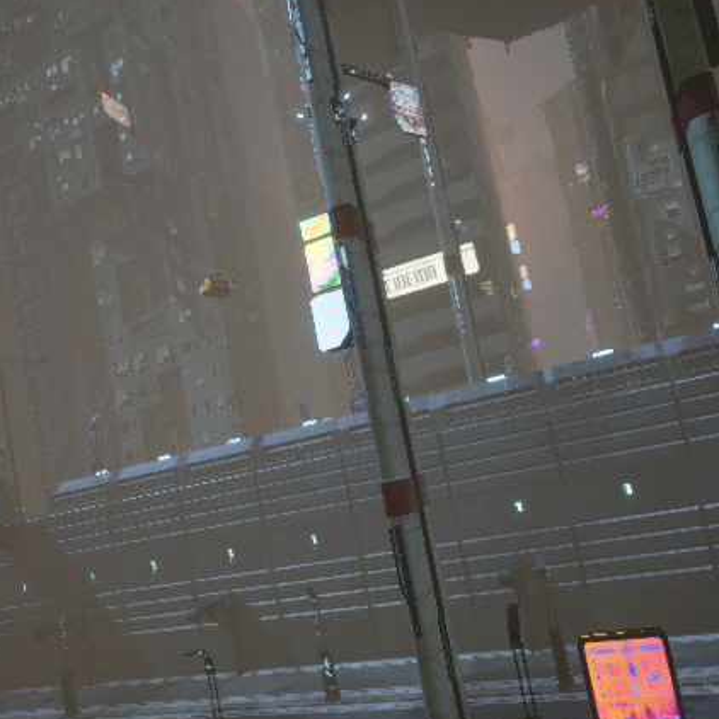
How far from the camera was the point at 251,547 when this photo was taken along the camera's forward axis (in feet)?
111

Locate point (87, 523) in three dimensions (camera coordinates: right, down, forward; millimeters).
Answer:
(-18548, 11645, 39164)

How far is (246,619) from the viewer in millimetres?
33190

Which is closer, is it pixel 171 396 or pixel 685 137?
pixel 685 137

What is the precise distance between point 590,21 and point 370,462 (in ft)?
120

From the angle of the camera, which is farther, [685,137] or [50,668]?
[50,668]

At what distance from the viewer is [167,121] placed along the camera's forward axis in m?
59.2

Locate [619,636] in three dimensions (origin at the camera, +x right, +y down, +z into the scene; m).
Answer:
(7.13, 7.62, 13.51)

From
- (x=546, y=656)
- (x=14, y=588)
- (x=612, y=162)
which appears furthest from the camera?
(x=14, y=588)

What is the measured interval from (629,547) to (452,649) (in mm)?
12679

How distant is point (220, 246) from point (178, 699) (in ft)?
146

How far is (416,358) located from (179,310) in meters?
26.1

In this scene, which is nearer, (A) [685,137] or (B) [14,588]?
(A) [685,137]

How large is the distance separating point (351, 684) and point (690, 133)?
90.7 feet

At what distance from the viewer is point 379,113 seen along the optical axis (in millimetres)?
46215

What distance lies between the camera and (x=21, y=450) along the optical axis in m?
75.8

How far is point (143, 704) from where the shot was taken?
102 ft

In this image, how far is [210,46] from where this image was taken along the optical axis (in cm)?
6902

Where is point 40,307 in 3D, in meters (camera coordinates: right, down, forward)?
(-32.78, -4.84, 62.18)

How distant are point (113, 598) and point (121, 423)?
23906mm

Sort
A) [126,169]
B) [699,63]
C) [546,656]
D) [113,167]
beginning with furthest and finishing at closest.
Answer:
[113,167]
[126,169]
[546,656]
[699,63]

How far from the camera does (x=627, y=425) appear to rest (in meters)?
25.1

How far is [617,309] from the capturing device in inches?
2231
